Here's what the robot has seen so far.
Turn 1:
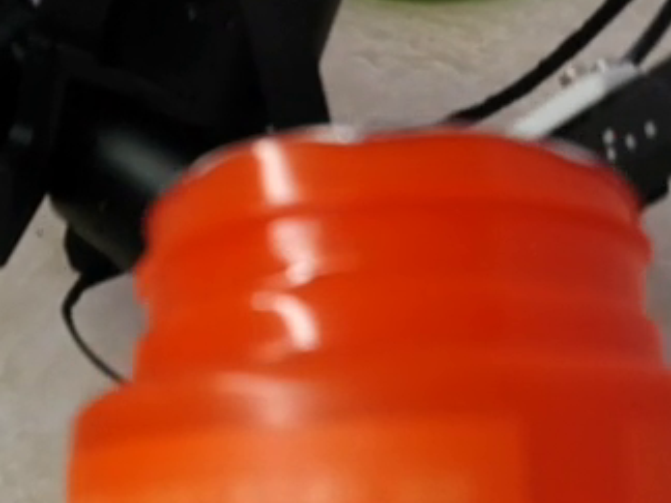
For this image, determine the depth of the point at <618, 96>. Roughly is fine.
22 cm.

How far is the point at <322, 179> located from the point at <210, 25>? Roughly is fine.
18 cm.

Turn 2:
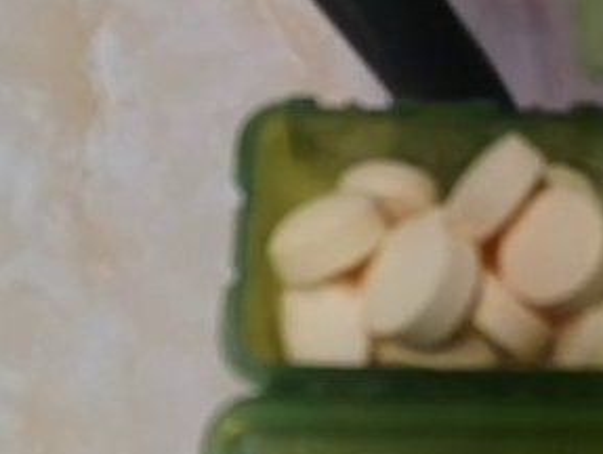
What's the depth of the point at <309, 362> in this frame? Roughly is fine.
9 cm.

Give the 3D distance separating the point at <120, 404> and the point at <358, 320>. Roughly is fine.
11 cm.

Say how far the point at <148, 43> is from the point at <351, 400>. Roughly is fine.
15 cm.

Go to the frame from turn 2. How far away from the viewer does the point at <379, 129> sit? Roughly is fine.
10 cm.

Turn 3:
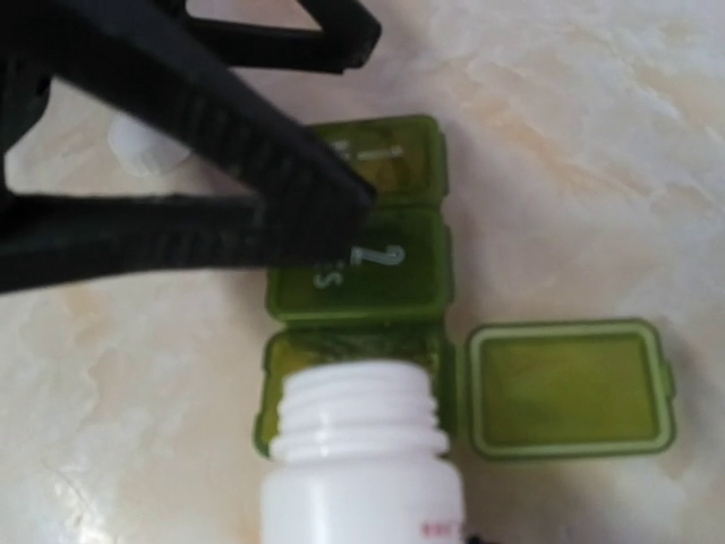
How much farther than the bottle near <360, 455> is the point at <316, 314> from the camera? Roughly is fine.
4 cm.

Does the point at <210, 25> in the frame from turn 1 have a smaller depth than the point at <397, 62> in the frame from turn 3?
Nope.

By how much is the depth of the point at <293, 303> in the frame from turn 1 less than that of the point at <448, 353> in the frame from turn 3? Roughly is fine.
5 cm.

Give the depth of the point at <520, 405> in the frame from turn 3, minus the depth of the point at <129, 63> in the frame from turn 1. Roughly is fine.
-15 cm.

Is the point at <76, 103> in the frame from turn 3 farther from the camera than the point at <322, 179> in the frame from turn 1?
Yep.

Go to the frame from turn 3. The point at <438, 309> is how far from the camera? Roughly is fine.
12 cm.

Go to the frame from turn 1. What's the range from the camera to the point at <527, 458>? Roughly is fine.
6 cm.

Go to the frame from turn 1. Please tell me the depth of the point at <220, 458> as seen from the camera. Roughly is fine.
7 cm.

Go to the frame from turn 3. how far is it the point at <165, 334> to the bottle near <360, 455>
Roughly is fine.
9 cm.

